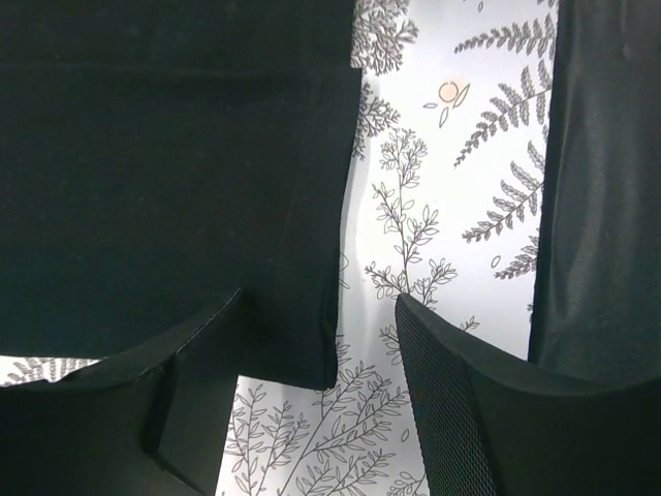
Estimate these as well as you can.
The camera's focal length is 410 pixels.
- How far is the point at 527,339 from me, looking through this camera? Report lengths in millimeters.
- 158 mm.
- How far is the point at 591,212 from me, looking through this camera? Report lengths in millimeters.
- 153 mm.
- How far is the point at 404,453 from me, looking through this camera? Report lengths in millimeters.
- 166 mm.
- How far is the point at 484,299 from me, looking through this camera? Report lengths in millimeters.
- 158 mm.
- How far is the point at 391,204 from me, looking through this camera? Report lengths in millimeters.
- 159 mm.
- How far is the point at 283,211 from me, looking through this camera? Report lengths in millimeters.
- 161 mm.
